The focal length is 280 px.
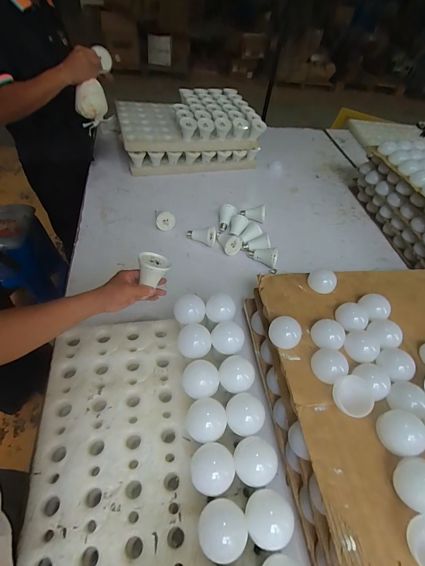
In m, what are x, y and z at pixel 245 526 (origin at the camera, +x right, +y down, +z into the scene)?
(0.044, 0.328, 0.385)

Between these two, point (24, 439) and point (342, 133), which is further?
point (342, 133)

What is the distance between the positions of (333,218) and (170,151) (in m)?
0.71

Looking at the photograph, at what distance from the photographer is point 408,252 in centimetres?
99.6

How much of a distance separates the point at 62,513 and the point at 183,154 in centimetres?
114.9

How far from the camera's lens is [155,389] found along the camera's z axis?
0.56 m

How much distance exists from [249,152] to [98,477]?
1217mm

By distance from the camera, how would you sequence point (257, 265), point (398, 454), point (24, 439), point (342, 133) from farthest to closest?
point (342, 133) → point (24, 439) → point (257, 265) → point (398, 454)

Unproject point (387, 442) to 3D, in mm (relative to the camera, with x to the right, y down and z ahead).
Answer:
(283, 257, 460)

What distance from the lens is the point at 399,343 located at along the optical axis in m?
0.59

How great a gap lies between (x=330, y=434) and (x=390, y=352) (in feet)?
0.70

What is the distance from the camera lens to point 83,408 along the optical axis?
525 millimetres

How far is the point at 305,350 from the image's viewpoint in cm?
57.6

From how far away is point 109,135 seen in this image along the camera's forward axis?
1.36 metres

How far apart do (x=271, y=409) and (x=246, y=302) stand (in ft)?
0.88

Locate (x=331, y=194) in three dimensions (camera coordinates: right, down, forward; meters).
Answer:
(0.517, -0.382, 1.236)

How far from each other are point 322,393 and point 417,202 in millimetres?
820

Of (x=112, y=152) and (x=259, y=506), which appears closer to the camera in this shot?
(x=259, y=506)

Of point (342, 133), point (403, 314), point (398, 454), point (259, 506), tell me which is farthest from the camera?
point (342, 133)

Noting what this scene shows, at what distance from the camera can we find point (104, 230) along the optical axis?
92.9 centimetres

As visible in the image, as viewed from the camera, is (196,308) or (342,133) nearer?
(196,308)

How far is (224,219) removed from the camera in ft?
3.27

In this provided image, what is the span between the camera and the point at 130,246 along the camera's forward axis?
908mm
